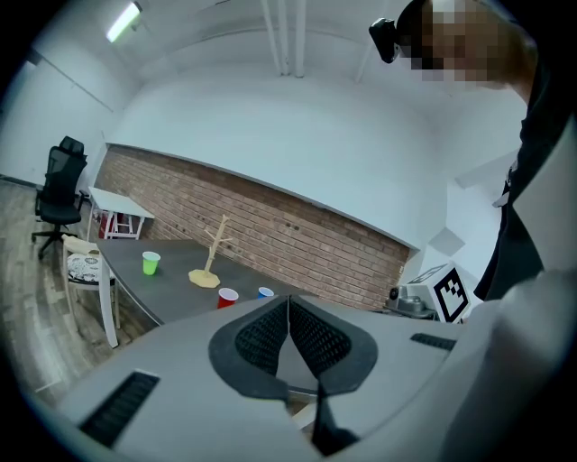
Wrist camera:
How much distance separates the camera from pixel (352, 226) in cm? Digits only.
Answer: 108.7
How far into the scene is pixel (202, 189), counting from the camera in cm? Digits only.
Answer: 116.0
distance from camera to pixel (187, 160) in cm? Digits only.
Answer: 110.6
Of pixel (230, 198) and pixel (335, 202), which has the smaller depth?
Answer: pixel (335, 202)
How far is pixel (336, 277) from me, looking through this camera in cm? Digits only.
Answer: 106.3
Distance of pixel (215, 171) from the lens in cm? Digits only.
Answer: 116.7
